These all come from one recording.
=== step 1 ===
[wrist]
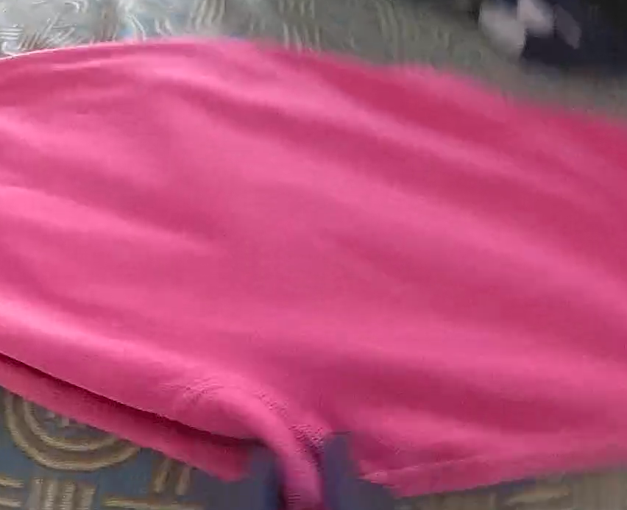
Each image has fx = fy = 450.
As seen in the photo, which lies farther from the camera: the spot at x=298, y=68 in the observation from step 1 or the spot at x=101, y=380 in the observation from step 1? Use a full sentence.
Looking at the spot at x=298, y=68 in the observation from step 1 and the spot at x=101, y=380 in the observation from step 1, the one further back is the spot at x=298, y=68 in the observation from step 1.
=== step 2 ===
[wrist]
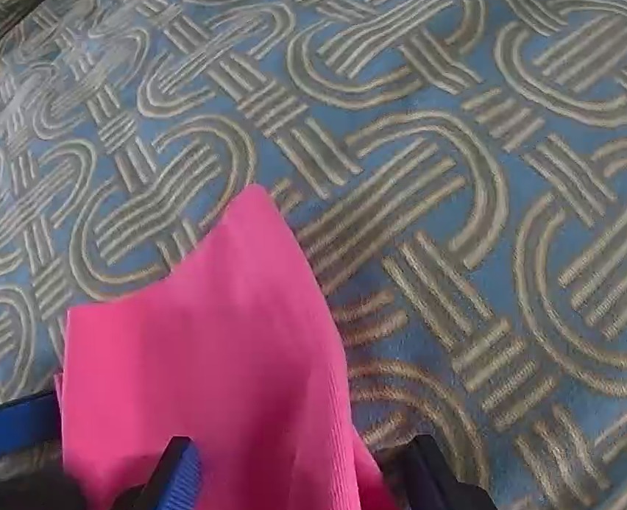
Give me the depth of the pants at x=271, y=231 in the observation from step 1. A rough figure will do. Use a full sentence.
From the lens, the pants at x=271, y=231 in the observation from step 1 is about 6 in away.
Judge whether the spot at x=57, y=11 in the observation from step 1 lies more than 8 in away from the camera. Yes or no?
Yes.
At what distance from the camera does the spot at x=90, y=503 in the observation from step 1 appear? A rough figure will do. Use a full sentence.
The camera is separated from the spot at x=90, y=503 in the observation from step 1 by 4 in.
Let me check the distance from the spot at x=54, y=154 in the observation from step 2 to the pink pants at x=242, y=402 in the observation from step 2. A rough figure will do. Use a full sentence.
Measured point to point, the spot at x=54, y=154 in the observation from step 2 and the pink pants at x=242, y=402 in the observation from step 2 are 7 in apart.
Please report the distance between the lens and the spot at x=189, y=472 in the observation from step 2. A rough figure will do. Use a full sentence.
In camera coordinates, the spot at x=189, y=472 in the observation from step 2 has a depth of 4 in.
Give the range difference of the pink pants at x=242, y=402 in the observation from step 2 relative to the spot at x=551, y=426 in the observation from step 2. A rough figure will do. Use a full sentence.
The pink pants at x=242, y=402 in the observation from step 2 is farther from the camera than the spot at x=551, y=426 in the observation from step 2 by 1 in.
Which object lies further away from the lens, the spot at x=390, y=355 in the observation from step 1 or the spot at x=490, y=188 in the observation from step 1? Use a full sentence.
Between the spot at x=490, y=188 in the observation from step 1 and the spot at x=390, y=355 in the observation from step 1, the one that lies farther from the camera is the spot at x=490, y=188 in the observation from step 1.
